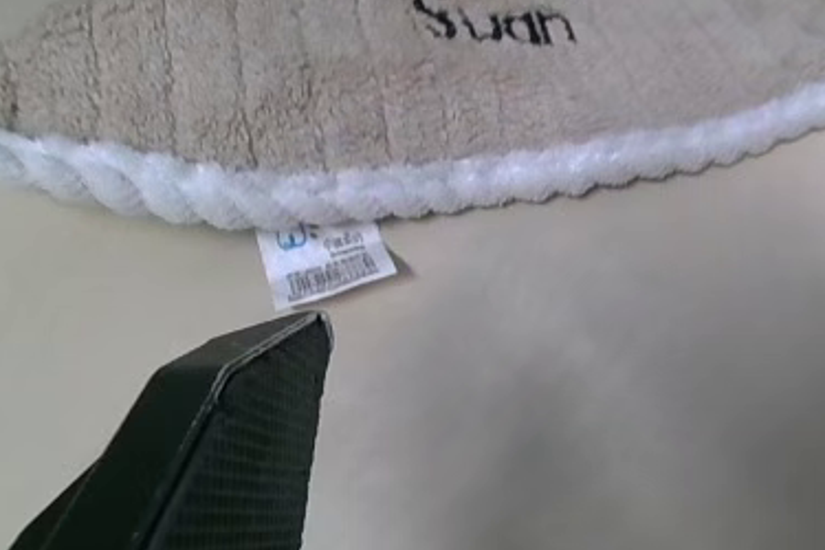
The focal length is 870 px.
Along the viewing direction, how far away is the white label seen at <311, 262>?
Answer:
Approx. 16.8 centimetres
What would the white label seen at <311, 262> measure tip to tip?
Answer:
Approx. 2.3 centimetres
